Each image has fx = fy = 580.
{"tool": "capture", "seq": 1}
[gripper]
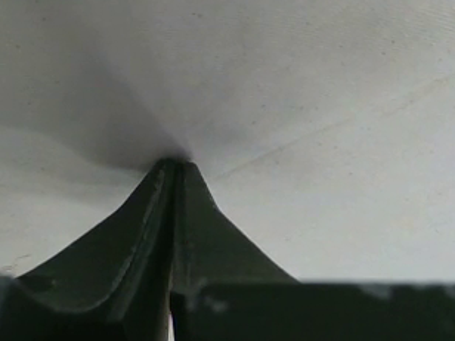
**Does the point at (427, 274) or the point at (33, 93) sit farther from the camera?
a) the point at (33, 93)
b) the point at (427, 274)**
b

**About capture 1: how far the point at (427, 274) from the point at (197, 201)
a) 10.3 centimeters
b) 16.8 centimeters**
b

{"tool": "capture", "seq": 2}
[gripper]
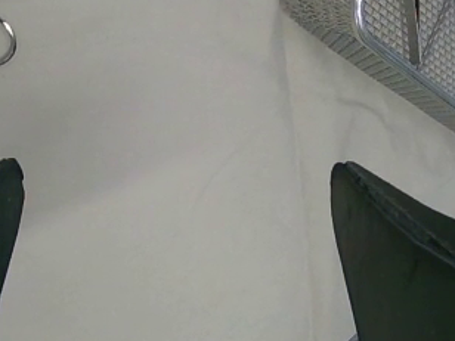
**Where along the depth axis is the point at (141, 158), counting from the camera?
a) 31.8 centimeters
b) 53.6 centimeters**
a

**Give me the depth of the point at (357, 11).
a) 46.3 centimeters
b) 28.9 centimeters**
b

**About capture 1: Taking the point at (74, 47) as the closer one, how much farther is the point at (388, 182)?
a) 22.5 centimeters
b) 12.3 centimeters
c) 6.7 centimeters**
c

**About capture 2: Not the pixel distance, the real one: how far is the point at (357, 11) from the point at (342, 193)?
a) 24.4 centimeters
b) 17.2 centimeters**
b

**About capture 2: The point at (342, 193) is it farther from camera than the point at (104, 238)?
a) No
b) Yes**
a

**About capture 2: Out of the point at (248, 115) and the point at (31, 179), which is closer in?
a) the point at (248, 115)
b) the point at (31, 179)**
b

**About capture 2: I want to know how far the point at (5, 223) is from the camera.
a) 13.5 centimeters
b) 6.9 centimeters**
a

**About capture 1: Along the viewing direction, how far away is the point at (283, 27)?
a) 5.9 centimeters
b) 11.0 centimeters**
b

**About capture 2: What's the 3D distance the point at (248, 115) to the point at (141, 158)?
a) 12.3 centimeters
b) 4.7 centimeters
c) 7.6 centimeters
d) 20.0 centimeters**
c

